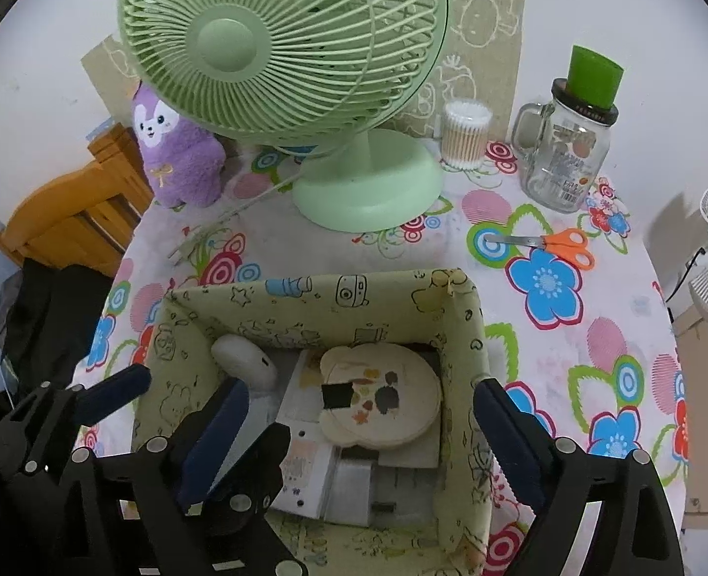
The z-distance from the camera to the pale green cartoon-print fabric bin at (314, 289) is 6.3 in.
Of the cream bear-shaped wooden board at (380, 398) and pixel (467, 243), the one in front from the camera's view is the cream bear-shaped wooden board at (380, 398).
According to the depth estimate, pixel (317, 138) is 8.3 in from the camera.
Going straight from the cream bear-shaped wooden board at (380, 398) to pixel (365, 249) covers 6.1 in.
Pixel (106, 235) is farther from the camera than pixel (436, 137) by 7.8 in.
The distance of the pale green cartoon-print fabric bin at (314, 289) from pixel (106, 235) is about 29.3 in.
